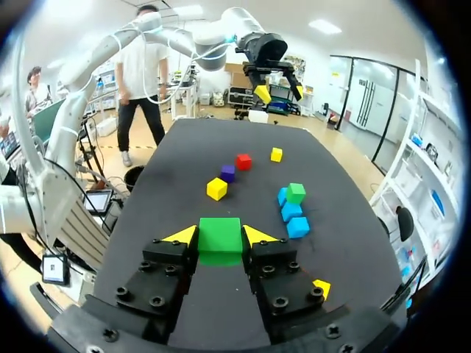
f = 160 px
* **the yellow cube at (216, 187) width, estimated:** 0.043 m
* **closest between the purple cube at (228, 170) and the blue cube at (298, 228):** The blue cube
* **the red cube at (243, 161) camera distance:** 0.398 m
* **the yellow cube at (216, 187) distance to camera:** 0.308 m
